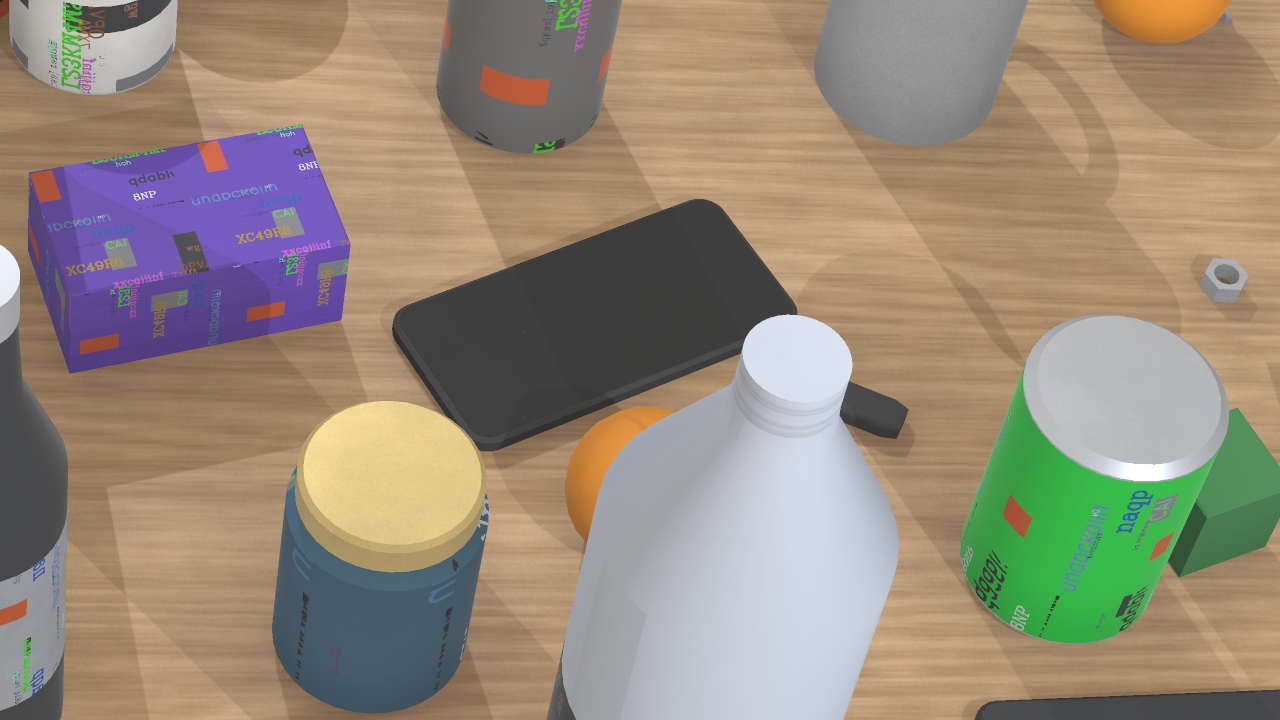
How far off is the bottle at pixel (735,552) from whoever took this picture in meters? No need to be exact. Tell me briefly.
About 0.9m.

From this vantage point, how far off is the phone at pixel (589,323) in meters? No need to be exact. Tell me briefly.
That's 1.3m.

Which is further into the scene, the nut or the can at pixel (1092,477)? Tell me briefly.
The nut is the more distant one.

